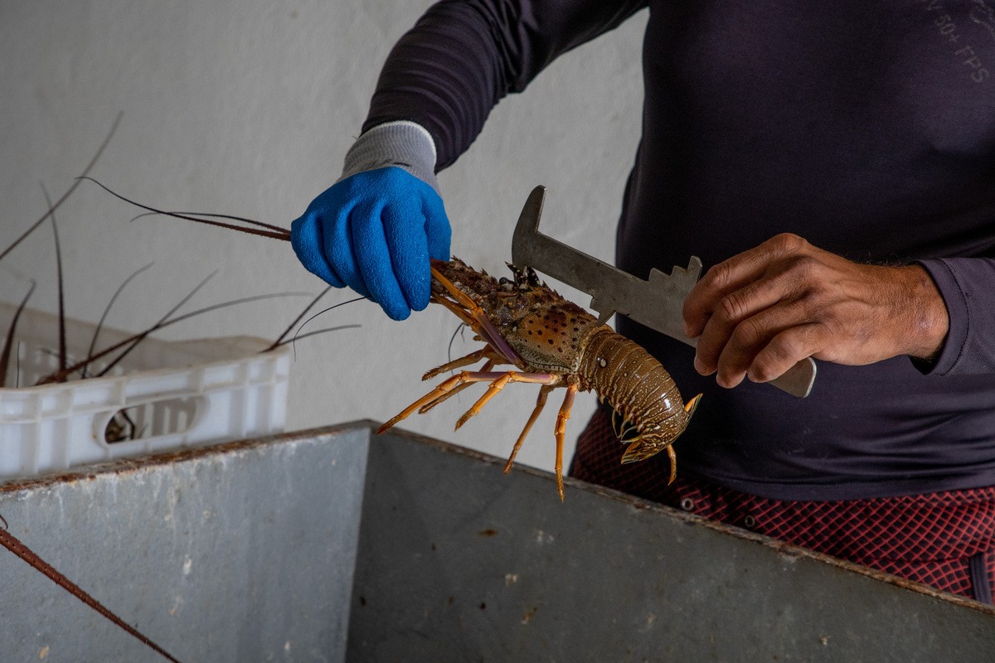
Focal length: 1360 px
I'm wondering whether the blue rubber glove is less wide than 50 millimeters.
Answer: no
